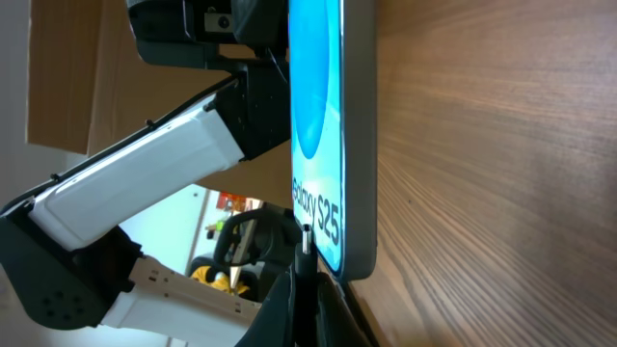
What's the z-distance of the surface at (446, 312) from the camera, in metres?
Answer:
Approx. 0.356 metres.
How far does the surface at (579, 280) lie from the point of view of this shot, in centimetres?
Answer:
Approx. 24.6 centimetres.
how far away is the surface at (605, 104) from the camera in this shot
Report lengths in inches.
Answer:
Approx. 10.2 inches.
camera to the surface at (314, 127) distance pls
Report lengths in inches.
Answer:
Approx. 3.2 inches.
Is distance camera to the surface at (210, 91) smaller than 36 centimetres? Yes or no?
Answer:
Yes.
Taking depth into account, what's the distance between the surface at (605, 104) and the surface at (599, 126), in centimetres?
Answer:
Approx. 1.9 centimetres.
